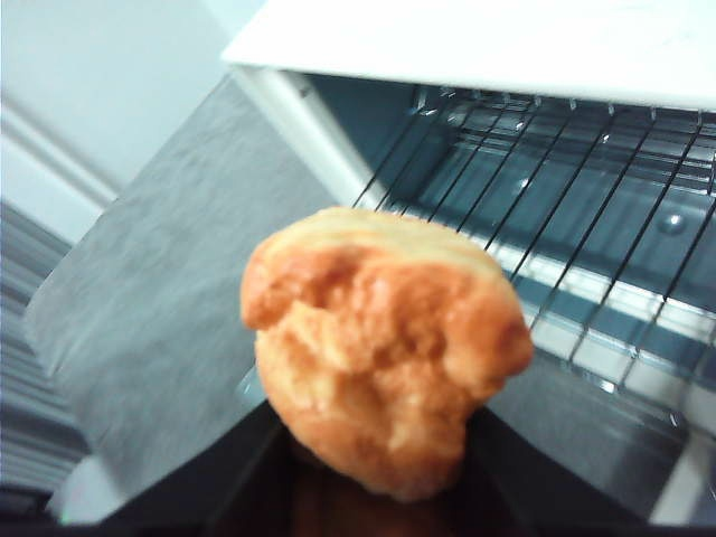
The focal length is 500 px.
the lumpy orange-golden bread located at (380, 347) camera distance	7.6 cm.
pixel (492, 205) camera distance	36.6 cm.
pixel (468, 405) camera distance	8.1 cm.
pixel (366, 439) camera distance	7.5 cm.
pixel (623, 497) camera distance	25.7 cm.
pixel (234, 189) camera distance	59.6 cm.
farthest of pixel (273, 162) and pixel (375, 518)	Pixel (273, 162).
